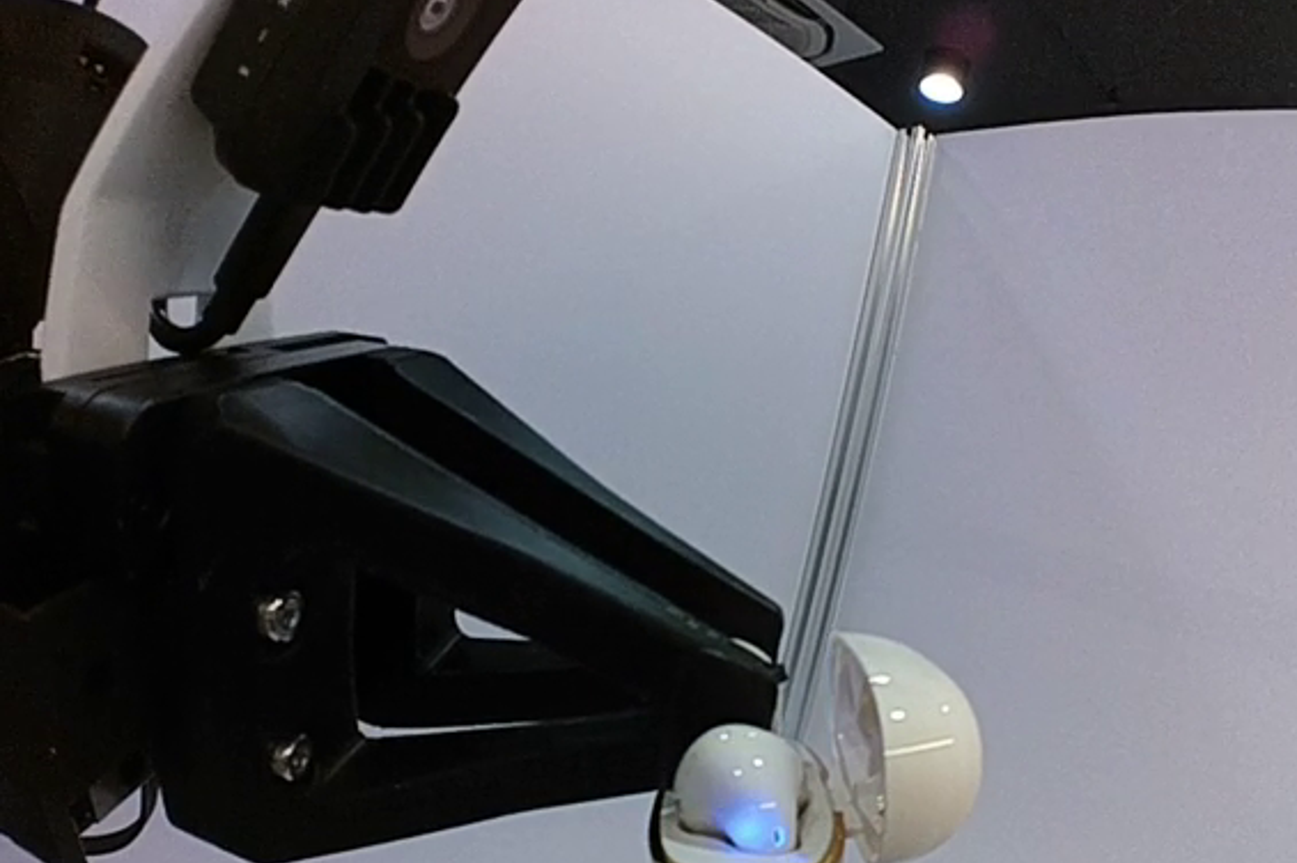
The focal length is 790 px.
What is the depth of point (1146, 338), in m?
0.60
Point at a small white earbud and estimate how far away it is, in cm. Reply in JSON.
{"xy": [738, 783], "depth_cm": 7.9}
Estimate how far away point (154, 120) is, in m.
0.07
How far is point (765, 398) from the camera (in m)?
0.72
